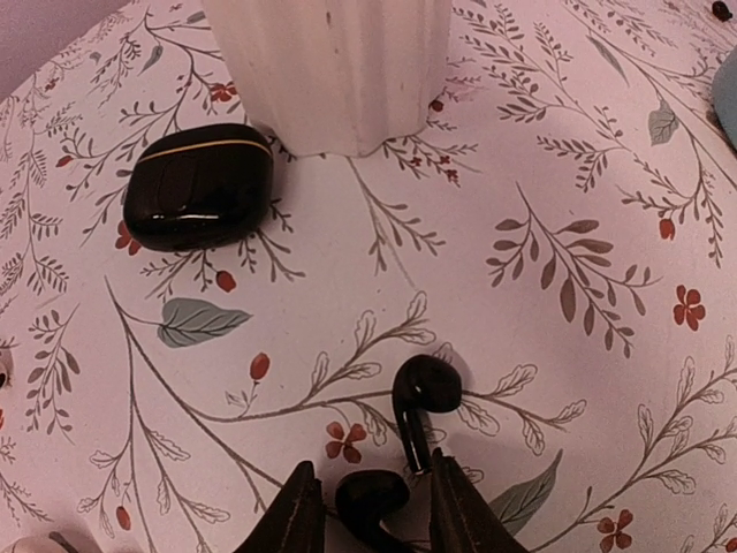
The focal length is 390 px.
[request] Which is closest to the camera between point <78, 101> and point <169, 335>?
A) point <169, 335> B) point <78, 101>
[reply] A)
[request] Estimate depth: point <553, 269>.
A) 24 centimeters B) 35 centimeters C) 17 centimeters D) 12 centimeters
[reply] D)
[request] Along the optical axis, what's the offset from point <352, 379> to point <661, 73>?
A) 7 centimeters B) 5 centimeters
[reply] B)
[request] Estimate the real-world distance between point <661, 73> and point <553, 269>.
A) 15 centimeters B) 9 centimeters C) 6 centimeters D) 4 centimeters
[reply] A)
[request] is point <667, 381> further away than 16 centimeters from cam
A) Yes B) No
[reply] B)
